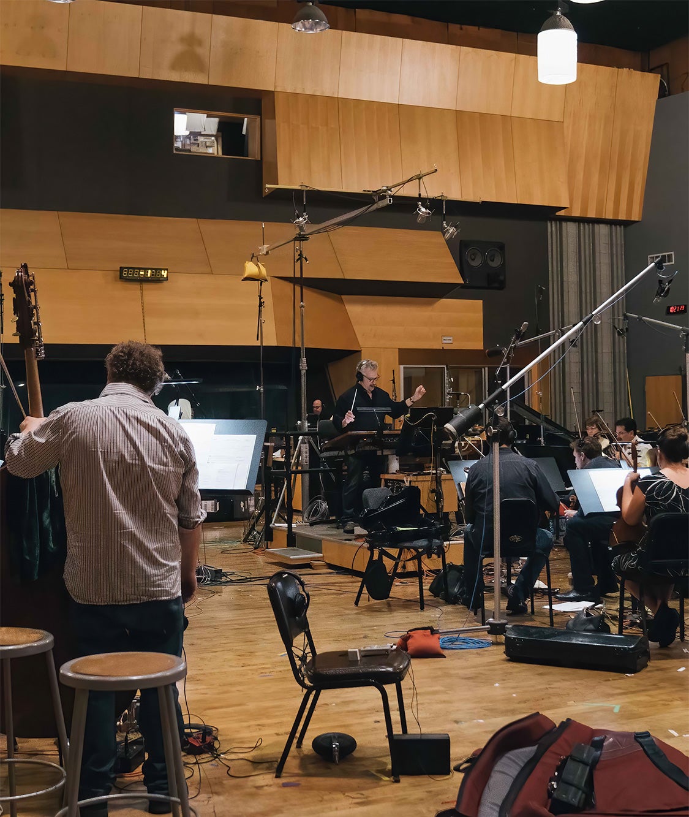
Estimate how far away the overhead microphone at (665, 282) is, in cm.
621.9
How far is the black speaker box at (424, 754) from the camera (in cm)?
321.7
